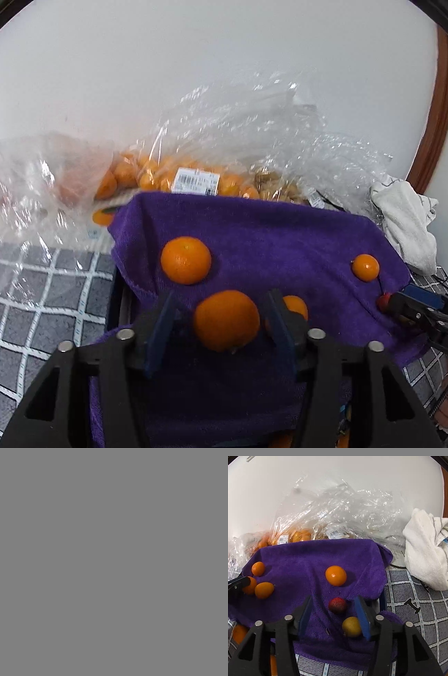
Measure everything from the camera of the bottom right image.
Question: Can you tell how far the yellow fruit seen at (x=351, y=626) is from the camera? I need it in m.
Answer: 0.100m.

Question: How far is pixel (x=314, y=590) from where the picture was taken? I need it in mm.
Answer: 167mm.

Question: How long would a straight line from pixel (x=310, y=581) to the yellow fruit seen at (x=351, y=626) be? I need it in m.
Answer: 0.114m.

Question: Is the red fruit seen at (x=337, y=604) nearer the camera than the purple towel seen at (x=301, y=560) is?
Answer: Yep.

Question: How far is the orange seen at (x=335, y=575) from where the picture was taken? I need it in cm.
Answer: 15.7cm.

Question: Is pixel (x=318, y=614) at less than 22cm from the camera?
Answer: Yep.

